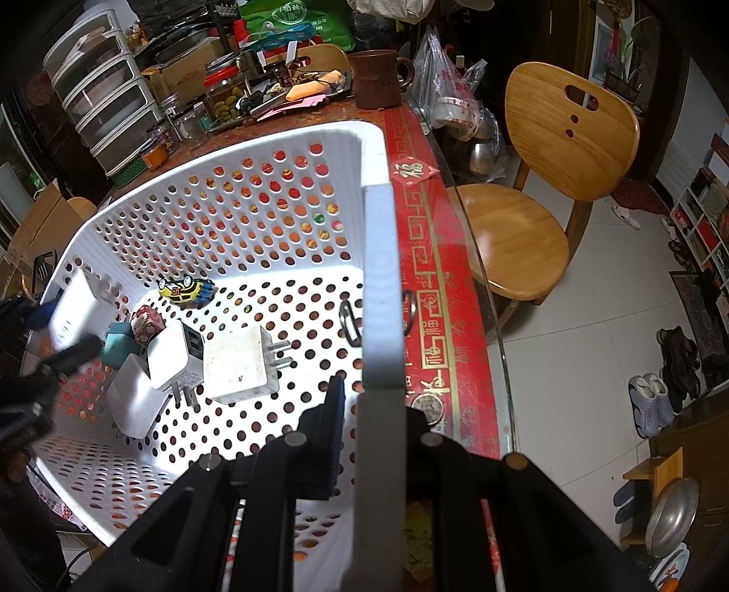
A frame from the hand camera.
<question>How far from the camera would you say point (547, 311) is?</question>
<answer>38.6in</answer>
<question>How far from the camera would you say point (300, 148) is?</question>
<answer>5.5in</answer>
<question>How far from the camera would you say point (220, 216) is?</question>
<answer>7.2in</answer>
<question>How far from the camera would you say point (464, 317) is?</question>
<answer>7.9in</answer>
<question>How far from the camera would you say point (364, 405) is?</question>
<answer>2.2in</answer>
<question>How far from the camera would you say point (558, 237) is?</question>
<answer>26.0in</answer>
